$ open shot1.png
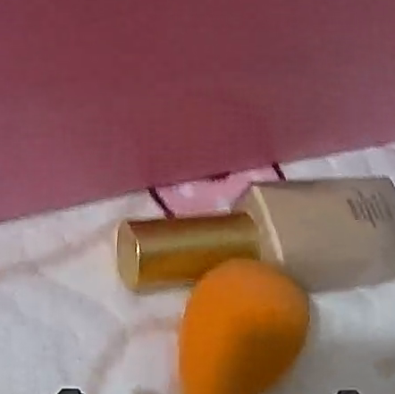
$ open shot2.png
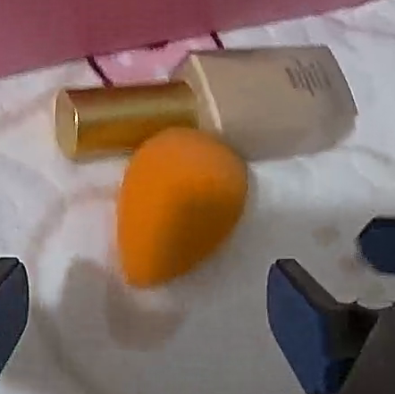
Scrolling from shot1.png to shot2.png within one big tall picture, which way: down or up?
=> Down.
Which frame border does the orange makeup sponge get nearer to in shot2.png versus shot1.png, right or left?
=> Left.
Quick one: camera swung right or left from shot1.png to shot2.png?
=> Right.
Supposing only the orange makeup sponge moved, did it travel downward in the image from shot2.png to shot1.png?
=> Yes.
